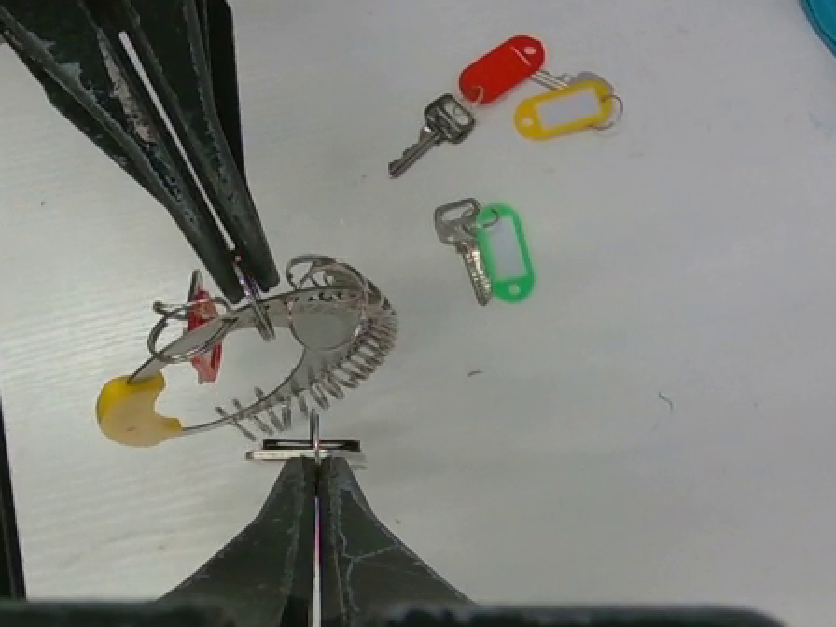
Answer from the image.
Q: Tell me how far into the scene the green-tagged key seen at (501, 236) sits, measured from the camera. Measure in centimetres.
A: The camera is 34.8 centimetres from the green-tagged key seen at (501, 236).
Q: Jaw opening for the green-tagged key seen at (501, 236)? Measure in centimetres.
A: The green-tagged key seen at (501, 236): about 2.2 centimetres.
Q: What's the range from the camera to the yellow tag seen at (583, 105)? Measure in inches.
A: The depth is 14.1 inches.
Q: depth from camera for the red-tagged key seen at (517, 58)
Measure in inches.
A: Approximately 14.1 inches.
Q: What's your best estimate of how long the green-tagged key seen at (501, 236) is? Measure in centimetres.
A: About 4.9 centimetres, I think.
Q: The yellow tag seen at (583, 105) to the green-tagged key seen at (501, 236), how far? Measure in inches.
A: 3.1 inches
